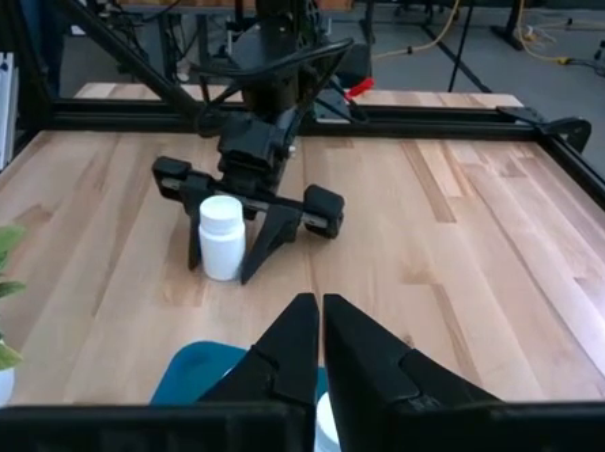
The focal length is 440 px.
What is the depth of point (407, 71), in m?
3.324
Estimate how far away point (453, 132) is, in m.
0.642
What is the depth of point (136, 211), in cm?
48.3
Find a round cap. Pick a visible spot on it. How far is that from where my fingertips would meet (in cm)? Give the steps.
Where the fingertips would meet: at (330, 316), depth ≈ 10.9 cm
Round cap: at (222, 217), depth ≈ 37.0 cm
Ahead = object depth - fingertip depth = 37.0 - 10.9 = 26.1 cm
Right of the fingertips ≈ -6.5 cm
Down from the fingertips ≈ -3.8 cm
Total distance = sqrt(ahead^2 + right^2 + down^2) = sqrt(26.1^2 + (-6.5)^2 + (-3.8)^2) = 27.2 cm
